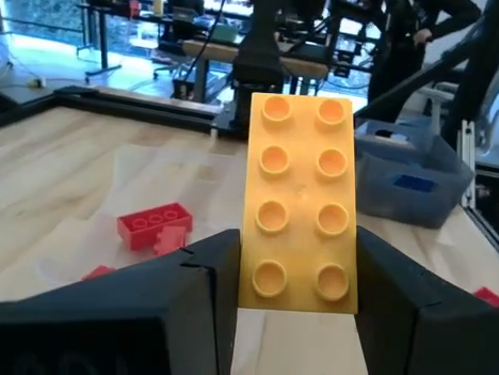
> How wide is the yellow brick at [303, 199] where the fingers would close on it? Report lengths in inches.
About 1.2 in across.
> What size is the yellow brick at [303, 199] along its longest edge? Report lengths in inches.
Around 2.5 in long.
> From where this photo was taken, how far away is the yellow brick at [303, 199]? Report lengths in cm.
It's 9.7 cm away.
